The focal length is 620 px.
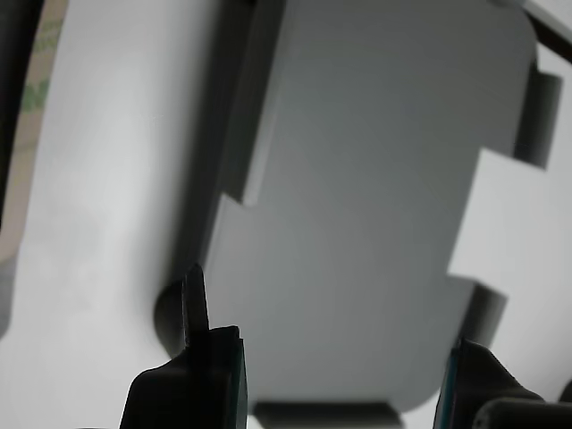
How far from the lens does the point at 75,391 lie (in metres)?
0.302

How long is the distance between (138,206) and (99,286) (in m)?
0.045

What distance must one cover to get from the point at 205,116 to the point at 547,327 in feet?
1.134

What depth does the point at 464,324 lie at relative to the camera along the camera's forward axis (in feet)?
1.167

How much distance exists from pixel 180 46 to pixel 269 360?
158 millimetres

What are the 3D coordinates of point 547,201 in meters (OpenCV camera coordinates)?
(0.189, -0.021, 0.429)

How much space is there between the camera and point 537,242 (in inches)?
17.16

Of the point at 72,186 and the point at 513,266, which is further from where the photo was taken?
the point at 513,266

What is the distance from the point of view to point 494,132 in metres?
0.327

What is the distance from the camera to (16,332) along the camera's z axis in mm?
278

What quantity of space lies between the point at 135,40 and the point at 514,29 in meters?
0.207

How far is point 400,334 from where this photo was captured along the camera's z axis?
0.334 meters

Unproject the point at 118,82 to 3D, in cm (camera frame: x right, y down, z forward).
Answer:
(-8.2, -6.8, 26.8)

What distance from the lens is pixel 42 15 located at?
233 mm

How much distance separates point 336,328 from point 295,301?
0.099 feet

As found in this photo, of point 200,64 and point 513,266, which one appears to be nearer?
point 200,64

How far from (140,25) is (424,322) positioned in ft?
0.723

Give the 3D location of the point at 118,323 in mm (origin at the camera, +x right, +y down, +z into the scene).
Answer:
(-91, 48, 303)

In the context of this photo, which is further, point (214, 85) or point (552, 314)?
point (552, 314)

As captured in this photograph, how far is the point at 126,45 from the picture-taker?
264 millimetres

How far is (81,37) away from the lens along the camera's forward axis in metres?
0.253
